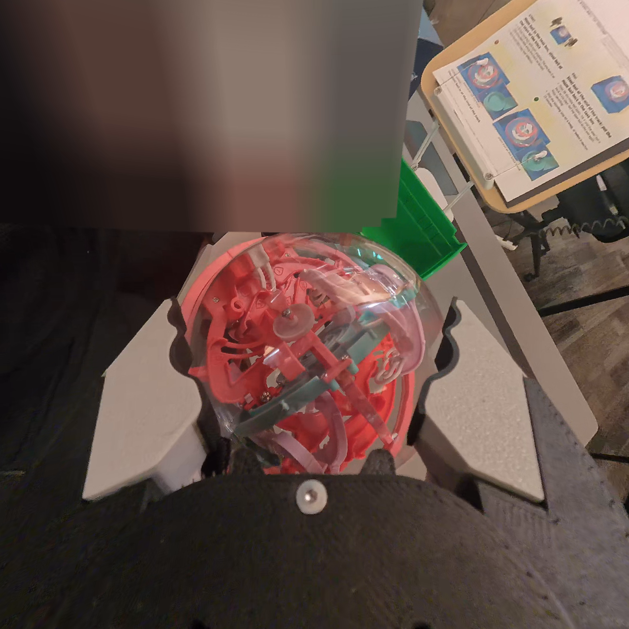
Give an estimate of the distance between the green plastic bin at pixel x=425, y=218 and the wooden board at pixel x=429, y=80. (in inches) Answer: Around 10.0in
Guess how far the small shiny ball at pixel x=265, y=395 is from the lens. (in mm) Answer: Around 127mm
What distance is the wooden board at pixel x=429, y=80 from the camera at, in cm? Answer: Around 50.0cm
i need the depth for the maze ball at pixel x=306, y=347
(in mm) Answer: Around 126mm
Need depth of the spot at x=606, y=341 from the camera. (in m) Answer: Around 2.204m
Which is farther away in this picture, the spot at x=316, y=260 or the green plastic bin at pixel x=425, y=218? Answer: The green plastic bin at pixel x=425, y=218
